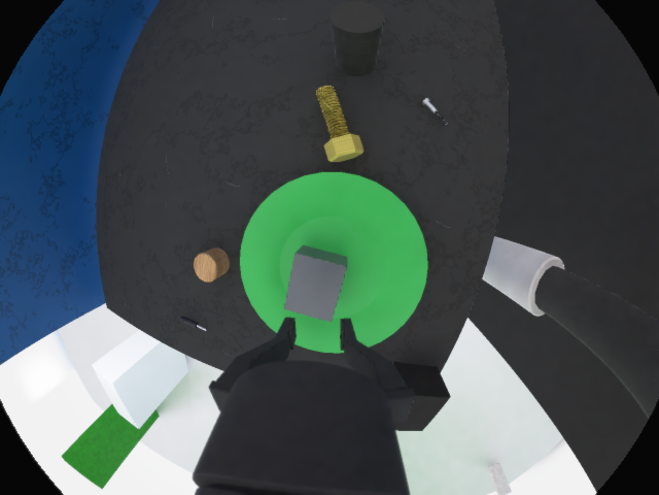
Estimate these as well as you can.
I want to know how far the box @ <425, 393> is from the plug @ <192, 323>. Measure in millimetres.
Answer:
Approx. 326 millimeters
Could you work out the distance between the bolt @ <337, 128> and point <215, 341>? Measure in millimetres.
Answer:
Approx. 322 millimeters
From the camera, how far is the plug @ <192, 323>? Measure in millimetres.
Answer:
Approx. 275 millimeters
The cylinder @ <211, 264> is it farther from camera than the bolt @ <337, 128>?
Answer:
Yes
Estimate, in the real 3D scene, the distance from the block @ <315, 283> to the plate @ <343, 230>. Measure in millimetres.
Answer:
Approx. 63 millimeters
Checking: how far is the plate @ <343, 230> from my camera right now? Measure in millimetres.
Answer:
Approx. 233 millimeters
